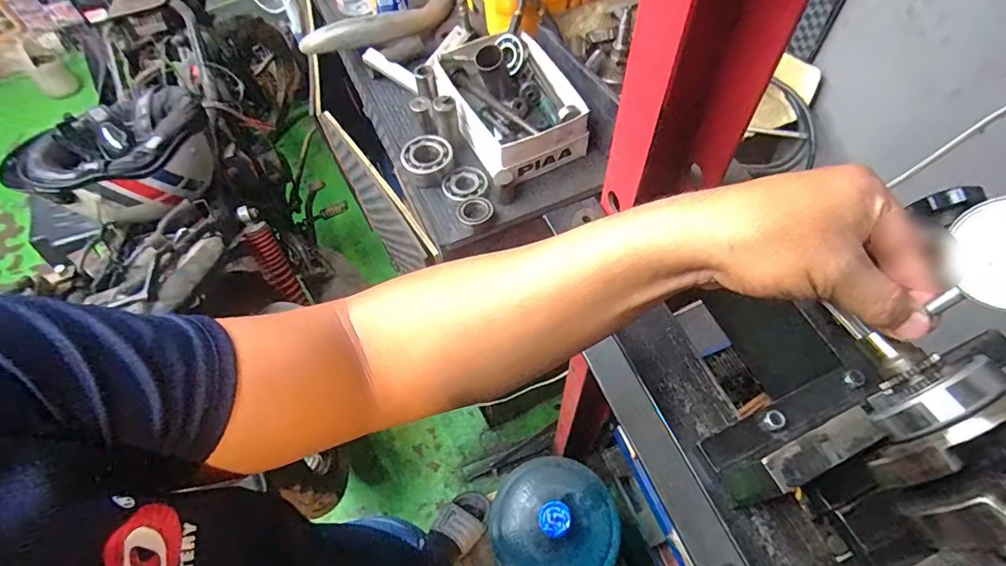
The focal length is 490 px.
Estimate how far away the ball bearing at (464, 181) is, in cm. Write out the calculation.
Edges: (441, 184), (489, 184)
True span: about 6.4 cm
Span in the image = 489 - 441 = 48 px
Distance = focal length * true span / span in the image = 490 * 6.4 / 48 = 65.3 cm
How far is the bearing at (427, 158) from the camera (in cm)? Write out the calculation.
Edges: (400, 161), (454, 161)
True span: about 7.4 cm
Span in the image = 454 - 400 = 54 px
Distance = focal length * true span / span in the image = 490 * 7.4 / 54 = 67.1 cm
